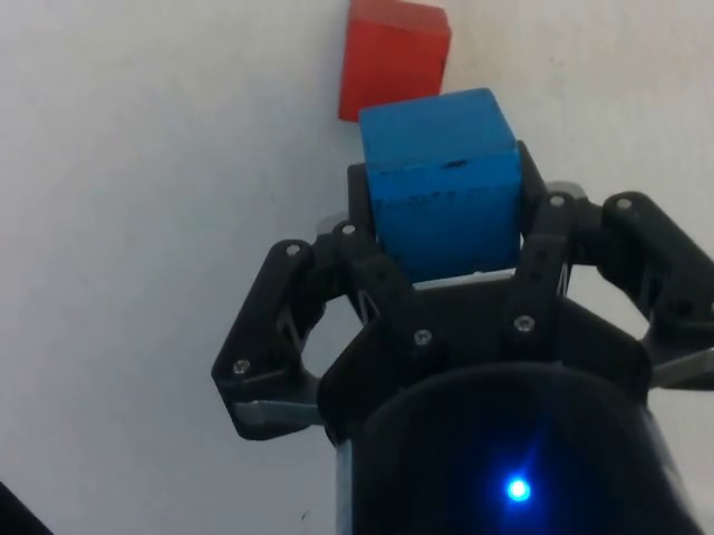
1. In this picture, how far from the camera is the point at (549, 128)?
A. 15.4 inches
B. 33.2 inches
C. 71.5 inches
A.
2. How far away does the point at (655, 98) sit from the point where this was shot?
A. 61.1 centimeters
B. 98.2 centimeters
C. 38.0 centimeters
C.
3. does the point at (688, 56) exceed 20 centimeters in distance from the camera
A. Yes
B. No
A.
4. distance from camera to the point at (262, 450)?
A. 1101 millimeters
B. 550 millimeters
B.
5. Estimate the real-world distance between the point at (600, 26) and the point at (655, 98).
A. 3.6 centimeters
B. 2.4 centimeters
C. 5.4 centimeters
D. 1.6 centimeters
C.
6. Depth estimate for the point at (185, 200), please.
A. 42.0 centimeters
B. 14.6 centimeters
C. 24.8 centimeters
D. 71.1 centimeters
A.
